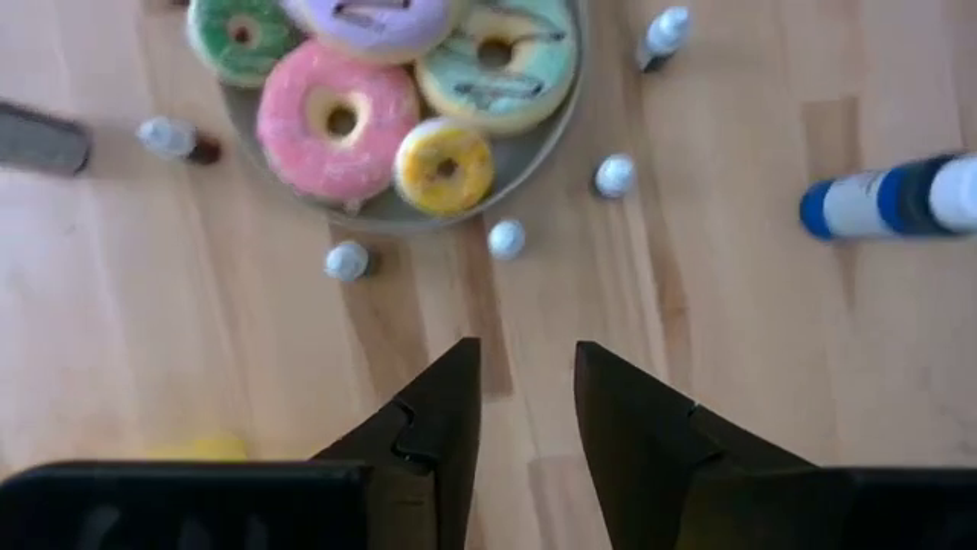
**Question:** my fingertips and the doughnut plate at (388,216), less than 380 millimetres apart? Format: JSON
**Answer:** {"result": true}

